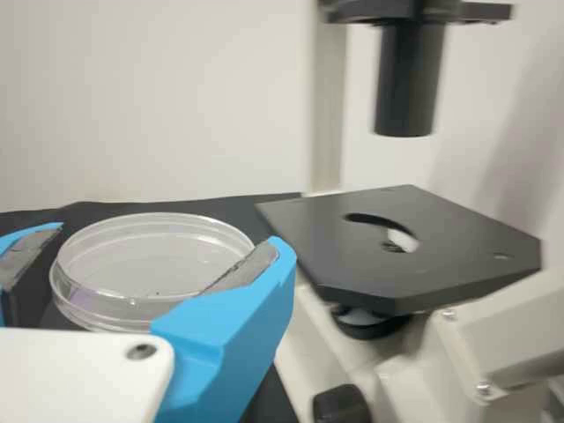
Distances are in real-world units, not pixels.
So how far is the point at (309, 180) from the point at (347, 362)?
0.199 m
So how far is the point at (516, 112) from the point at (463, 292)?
0.304 m
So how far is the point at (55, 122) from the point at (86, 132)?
0.065 m
